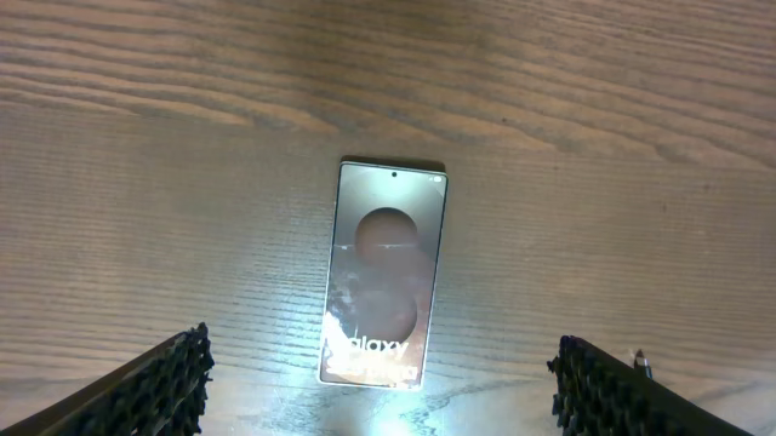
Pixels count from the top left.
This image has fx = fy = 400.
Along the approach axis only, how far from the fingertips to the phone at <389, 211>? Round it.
Around 18 cm
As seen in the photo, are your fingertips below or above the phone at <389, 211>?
Below
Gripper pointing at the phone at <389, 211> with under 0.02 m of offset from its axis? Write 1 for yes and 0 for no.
0
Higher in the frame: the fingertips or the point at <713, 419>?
The fingertips
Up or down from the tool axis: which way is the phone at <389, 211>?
Down
